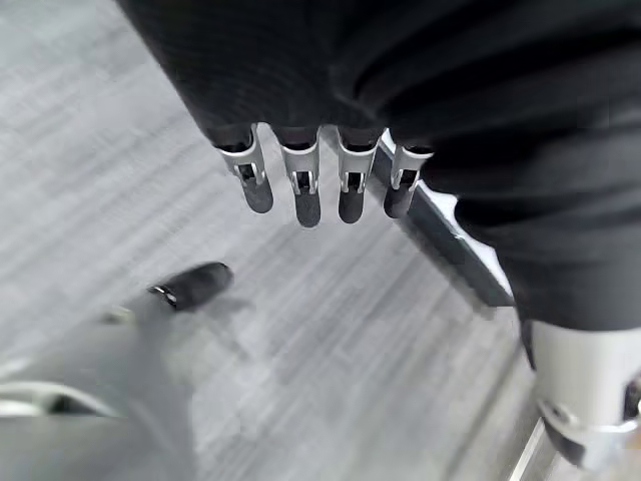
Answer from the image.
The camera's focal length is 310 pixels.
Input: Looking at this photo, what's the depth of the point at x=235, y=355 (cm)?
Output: 53.9 centimeters
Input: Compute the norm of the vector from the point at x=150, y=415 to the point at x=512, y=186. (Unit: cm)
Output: 29.4 centimeters
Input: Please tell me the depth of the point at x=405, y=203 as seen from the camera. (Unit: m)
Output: 0.181 meters
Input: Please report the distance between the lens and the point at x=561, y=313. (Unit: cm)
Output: 7.3 centimeters
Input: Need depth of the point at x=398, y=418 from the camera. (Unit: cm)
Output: 58.4 centimeters
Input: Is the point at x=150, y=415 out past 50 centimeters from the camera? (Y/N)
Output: N
